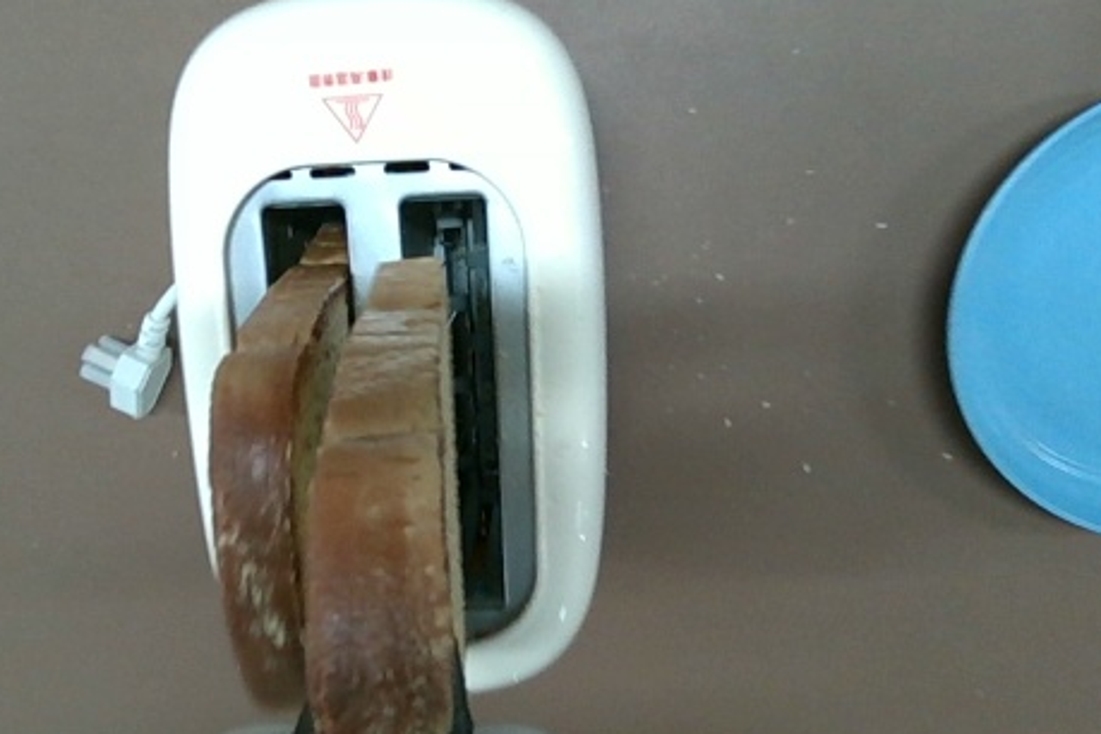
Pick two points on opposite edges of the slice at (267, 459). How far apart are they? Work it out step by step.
Actual span ~ 11.1 cm
Edges: (242, 671), (291, 268)
Span in the image = sqrt((291 - 242)**2 + (671 - 268)**2) = 406 px
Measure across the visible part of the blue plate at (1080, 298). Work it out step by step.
Actual span ~ 17.4 cm
Edges: (1079, 118), (1079, 524)
Span in the image = 524 - 118 = 406 px
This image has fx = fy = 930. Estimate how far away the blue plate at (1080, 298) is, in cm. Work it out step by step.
Distance = focal length * actual span / span in the image = 930 * 17.4 / 406 = 39.9 cm
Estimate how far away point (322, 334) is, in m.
0.243
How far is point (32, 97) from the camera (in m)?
0.439
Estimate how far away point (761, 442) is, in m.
0.433
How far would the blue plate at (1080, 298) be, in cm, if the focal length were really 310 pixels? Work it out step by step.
Distance = focal length * actual span / span in the image = 310 * 17.4 / 406 = 13.3 cm
